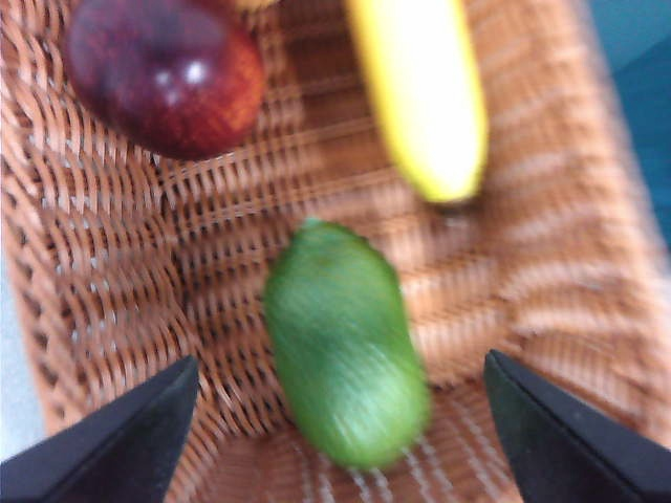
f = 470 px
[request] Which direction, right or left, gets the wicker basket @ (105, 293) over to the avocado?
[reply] right
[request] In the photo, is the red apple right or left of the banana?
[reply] left
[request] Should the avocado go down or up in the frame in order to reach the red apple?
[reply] up
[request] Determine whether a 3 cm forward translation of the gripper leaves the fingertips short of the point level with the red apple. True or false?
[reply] true
